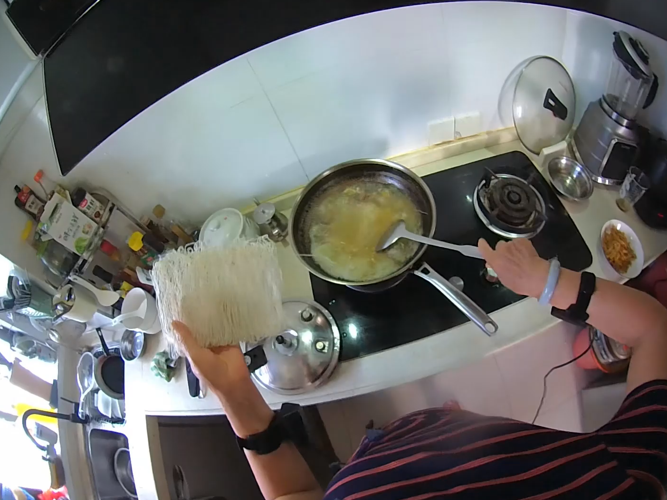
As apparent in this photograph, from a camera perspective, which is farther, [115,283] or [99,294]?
[115,283]

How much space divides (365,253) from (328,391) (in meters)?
0.324

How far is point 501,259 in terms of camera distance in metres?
0.402

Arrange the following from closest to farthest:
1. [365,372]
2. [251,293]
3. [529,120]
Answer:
1. [251,293]
2. [365,372]
3. [529,120]

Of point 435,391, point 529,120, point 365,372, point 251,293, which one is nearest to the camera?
point 251,293

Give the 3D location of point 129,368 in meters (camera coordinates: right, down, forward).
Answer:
(-0.679, 0.395, 0.736)

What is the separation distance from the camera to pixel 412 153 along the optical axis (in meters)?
0.796

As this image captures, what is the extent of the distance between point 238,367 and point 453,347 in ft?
1.507

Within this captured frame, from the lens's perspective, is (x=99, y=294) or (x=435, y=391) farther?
(x=435, y=391)

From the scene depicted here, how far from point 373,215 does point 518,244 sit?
357mm

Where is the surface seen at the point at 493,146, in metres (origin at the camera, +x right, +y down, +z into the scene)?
(0.500, -0.323, 0.772)

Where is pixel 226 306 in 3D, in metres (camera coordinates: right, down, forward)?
(-0.148, 0.079, 0.382)

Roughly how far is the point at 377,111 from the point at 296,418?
2.270 ft

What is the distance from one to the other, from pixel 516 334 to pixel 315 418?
1021 mm

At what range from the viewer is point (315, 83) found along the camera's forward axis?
0.587 meters

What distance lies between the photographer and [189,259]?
14.43 inches

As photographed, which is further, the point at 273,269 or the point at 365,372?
the point at 365,372

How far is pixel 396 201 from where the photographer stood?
0.683m

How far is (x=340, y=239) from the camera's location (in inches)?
26.35

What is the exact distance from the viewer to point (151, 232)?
0.739 metres

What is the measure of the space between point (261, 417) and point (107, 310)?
0.767 meters

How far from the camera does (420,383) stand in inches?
43.55

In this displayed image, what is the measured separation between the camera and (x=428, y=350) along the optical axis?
0.587m
